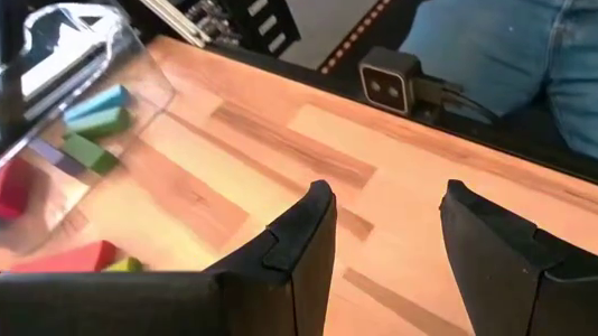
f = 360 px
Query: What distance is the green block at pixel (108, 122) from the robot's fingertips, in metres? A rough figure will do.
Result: ~0.40 m.
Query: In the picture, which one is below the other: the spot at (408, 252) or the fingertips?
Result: The spot at (408, 252).
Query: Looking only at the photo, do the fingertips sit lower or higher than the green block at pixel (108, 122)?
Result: Lower.
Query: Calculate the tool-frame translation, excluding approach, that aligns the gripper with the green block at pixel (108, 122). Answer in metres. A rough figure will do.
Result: Left 0.28 m / down 0.06 m.
